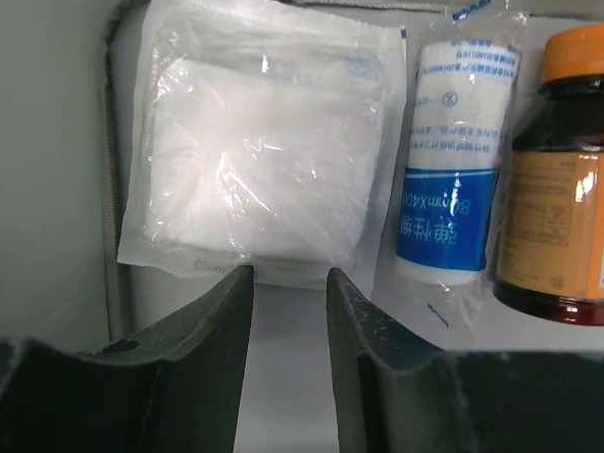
Input: Guess how far the point at (381, 13) is from the lens.
Output: Estimated at 6.0 inches.
Input: How far does the camera sit from the point at (260, 391)?
Output: Its depth is about 6.8 inches.
Input: Tell me: the point at (230, 355) or the point at (487, 210), which is nearer the camera?
Output: The point at (230, 355) is in front.
Input: Which one is closer up, the point at (485, 236) or the point at (62, 133)?
Output: I'd say the point at (62, 133).
Input: distance from camera to the point at (603, 42)?
Output: About 5.0 inches.
